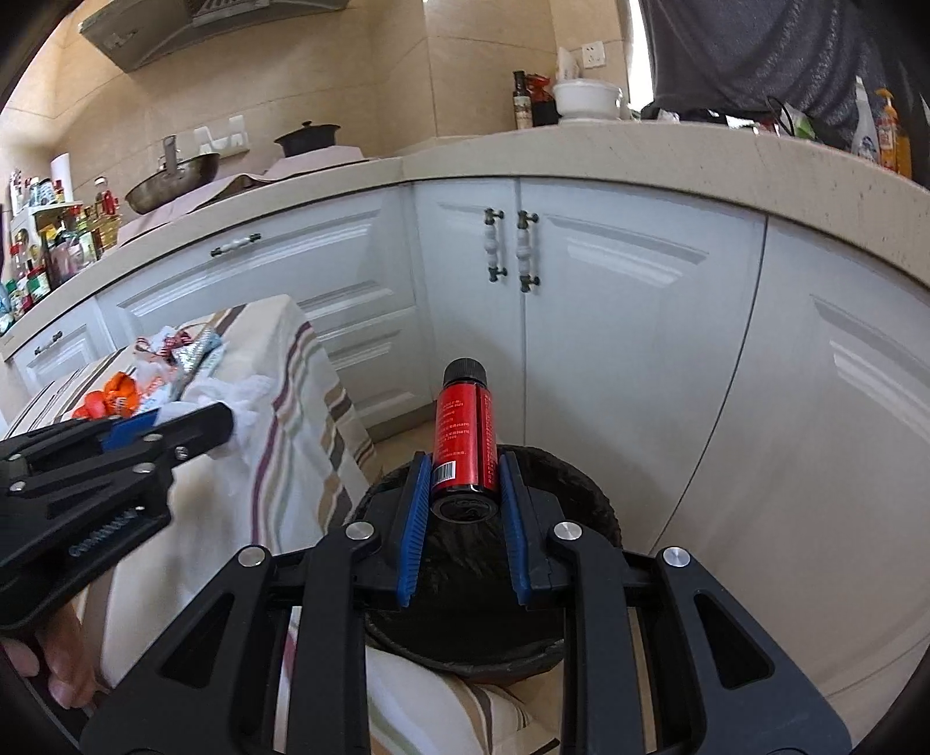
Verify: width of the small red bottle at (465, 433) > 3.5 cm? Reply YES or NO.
NO.
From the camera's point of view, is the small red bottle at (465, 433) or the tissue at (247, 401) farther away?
tissue
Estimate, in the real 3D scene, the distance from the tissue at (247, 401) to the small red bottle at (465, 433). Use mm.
237
